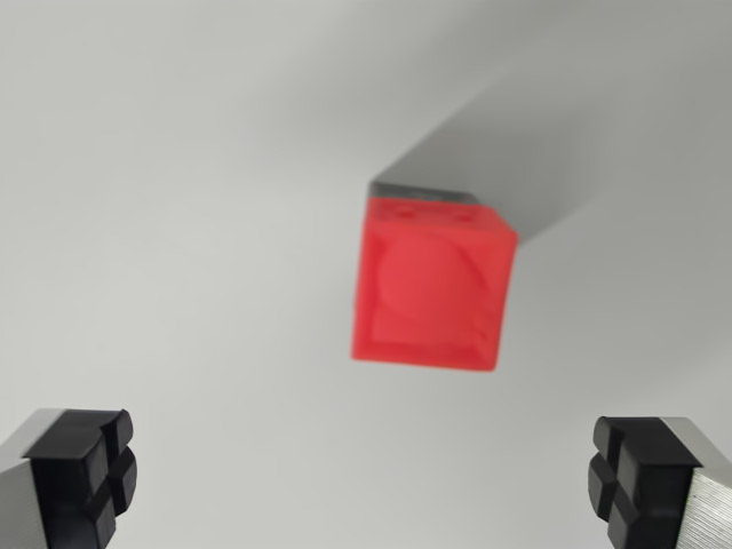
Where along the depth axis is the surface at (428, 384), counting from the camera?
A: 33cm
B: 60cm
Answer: A
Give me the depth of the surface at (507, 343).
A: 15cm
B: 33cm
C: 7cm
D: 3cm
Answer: B
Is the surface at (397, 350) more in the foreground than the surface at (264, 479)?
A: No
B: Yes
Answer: B
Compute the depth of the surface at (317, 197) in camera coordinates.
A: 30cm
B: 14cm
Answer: A
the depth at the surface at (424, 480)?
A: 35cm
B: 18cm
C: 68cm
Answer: A
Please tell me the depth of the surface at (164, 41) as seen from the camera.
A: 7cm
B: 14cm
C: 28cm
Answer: C
